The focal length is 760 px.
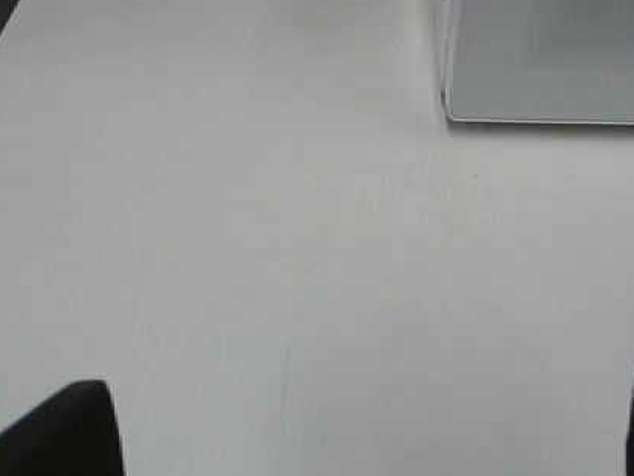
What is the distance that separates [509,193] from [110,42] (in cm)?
34.6

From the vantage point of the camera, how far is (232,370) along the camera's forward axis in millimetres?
422

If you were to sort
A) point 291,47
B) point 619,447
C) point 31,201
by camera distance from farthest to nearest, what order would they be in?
point 291,47 → point 31,201 → point 619,447

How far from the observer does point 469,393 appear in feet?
1.325

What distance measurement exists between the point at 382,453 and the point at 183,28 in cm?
40.9

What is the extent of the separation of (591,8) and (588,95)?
0.216 feet

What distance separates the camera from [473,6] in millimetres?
469

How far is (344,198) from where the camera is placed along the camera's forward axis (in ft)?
1.661

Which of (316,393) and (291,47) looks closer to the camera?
(316,393)

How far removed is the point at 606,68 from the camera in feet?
1.627

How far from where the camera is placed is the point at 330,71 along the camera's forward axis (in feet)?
1.966

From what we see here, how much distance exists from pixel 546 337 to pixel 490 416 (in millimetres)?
62

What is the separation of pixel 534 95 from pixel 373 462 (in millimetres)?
277

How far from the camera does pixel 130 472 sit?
1.266 feet

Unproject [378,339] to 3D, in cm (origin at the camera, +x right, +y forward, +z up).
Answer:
(3.5, 43.0, -5.8)

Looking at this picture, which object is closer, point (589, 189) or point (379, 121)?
point (589, 189)

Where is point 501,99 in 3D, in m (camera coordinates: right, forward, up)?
(0.127, 0.520, 0.095)

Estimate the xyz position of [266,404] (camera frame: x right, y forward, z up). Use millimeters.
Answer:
(-26, 407, -88)

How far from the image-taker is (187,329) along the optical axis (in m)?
0.441

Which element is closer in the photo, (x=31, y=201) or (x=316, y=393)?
(x=316, y=393)

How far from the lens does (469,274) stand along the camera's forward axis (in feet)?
1.505

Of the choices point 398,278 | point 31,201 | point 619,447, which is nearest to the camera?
point 619,447

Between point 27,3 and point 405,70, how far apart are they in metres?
0.330
